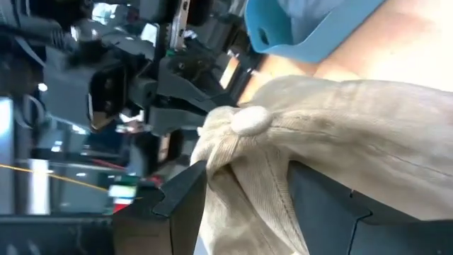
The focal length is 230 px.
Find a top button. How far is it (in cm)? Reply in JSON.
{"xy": [248, 120], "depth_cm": 10.1}
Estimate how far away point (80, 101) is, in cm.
16.7
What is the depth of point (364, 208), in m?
0.06
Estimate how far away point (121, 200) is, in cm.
237.3
